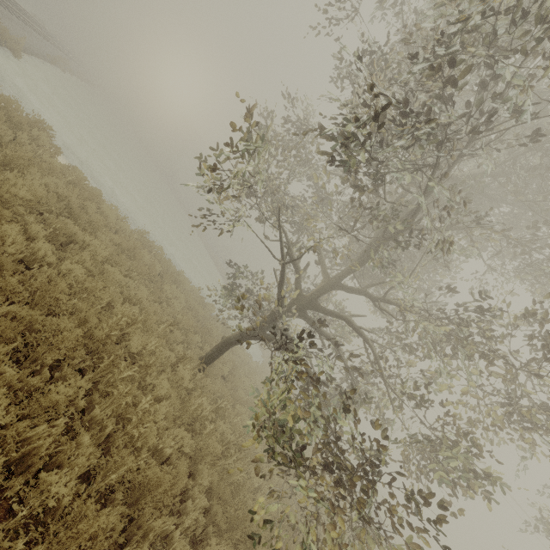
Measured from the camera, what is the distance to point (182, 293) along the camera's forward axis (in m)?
12.0

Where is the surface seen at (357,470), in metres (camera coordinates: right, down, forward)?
(1.42, 3.36, 4.72)

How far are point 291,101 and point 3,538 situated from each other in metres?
11.8

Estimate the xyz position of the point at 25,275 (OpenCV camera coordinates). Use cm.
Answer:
(-412, 1, 454)

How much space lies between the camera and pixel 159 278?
11102 mm

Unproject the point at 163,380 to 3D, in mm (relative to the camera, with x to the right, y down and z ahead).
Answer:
(-2387, 2258, 5898)

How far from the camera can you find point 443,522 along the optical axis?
3967mm

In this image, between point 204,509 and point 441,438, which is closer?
point 204,509

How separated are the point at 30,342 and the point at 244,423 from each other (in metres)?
6.42

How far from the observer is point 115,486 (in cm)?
373

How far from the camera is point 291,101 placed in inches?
392

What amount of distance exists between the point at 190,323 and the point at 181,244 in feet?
63.1

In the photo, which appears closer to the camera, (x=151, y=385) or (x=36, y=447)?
(x=36, y=447)

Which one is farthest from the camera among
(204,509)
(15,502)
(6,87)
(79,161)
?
(79,161)

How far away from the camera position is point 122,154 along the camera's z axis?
105ft

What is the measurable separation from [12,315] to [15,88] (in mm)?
13650

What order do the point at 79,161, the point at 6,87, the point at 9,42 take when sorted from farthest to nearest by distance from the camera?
the point at 9,42 > the point at 79,161 > the point at 6,87

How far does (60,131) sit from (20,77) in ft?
10.7

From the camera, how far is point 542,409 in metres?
5.08

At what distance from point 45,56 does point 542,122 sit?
31.9 m

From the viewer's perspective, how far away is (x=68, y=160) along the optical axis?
11539 mm

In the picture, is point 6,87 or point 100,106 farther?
point 100,106
